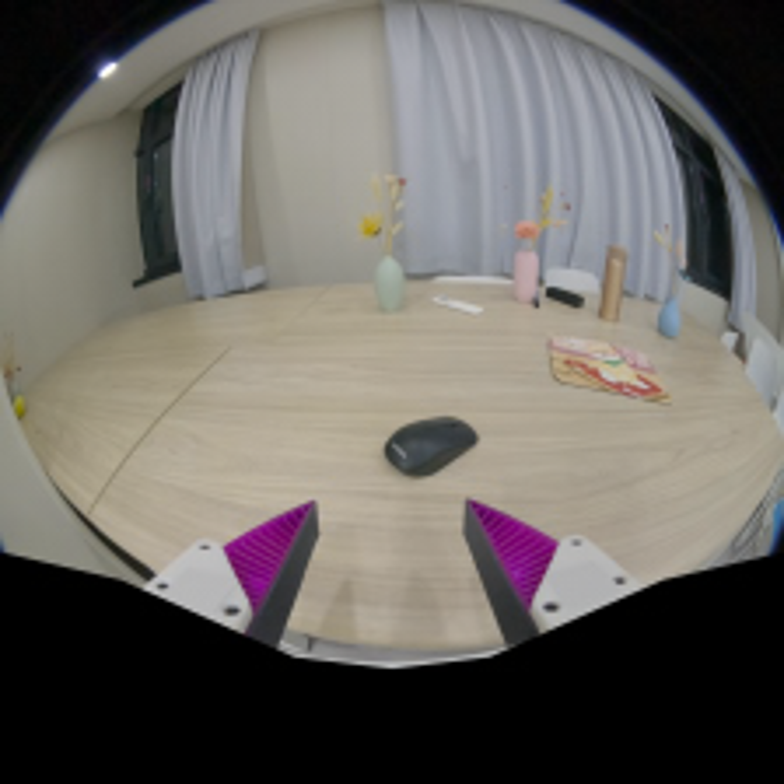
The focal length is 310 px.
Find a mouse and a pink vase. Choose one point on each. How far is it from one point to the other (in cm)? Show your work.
Mouse: pixel (421, 446), depth ≈ 30.7 cm
Pink vase: pixel (526, 264), depth ≈ 71.0 cm
Offset in the image plane ≈ 51.2 cm
Depth offset = 71.0 − 30.7 = 40.3 cm
Total distance = √(offset in the image plane² + depth offset²) = √(51.2² + 40.3²) = 65.2 cm
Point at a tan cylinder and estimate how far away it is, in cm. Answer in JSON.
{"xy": [617, 257], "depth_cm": 57.4}
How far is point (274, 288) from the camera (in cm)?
142.9
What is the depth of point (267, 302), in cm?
89.7
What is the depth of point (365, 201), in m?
1.174
